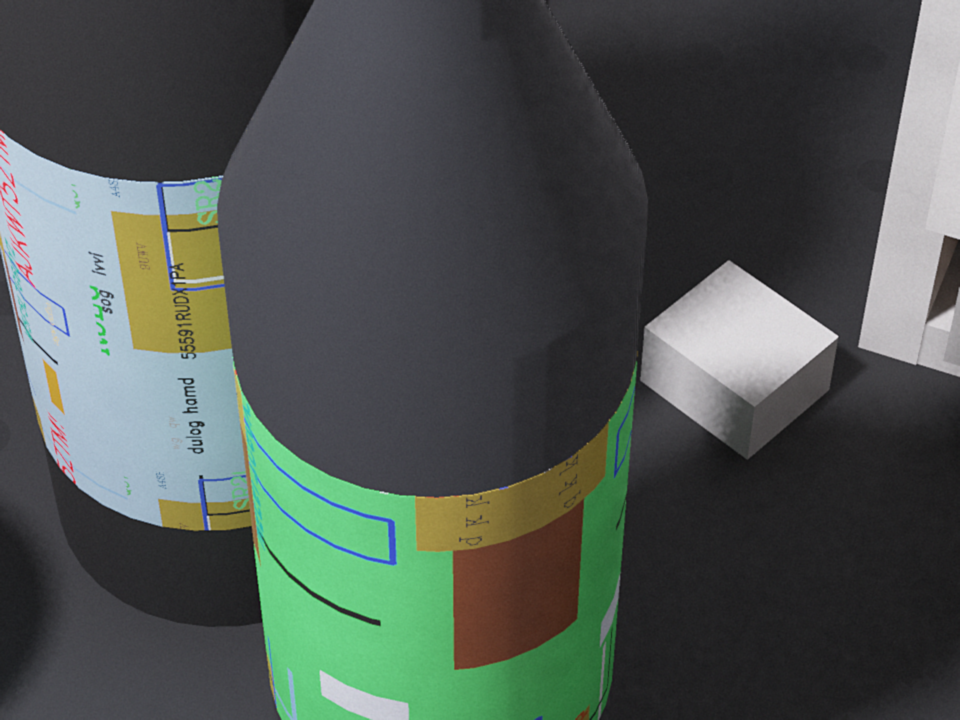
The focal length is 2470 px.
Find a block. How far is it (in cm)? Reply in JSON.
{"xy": [738, 358], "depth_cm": 62.7}
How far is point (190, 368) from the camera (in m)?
0.525
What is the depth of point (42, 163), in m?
0.487
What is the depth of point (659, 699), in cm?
58.7
